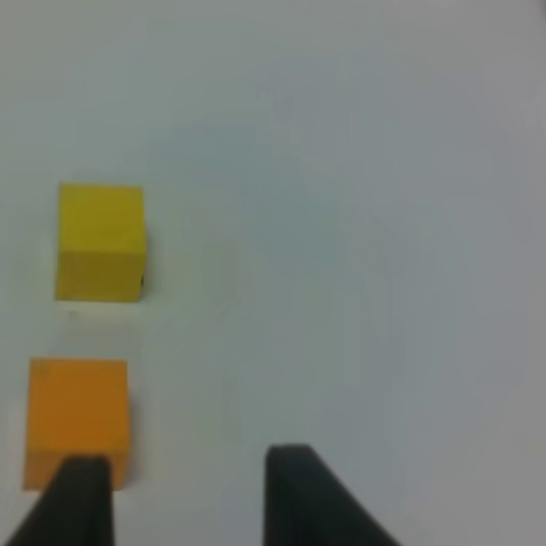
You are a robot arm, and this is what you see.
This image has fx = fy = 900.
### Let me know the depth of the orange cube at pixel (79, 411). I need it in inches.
14.0 inches

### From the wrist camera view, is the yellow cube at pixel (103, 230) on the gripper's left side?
yes

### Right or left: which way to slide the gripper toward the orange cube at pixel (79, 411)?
left

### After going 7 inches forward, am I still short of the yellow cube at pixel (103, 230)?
yes

